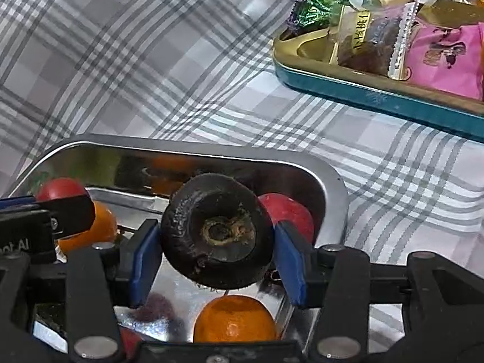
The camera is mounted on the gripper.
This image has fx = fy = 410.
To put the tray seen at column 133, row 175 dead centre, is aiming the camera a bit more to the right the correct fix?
No.
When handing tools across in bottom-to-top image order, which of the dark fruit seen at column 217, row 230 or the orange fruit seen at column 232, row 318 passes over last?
The dark fruit.
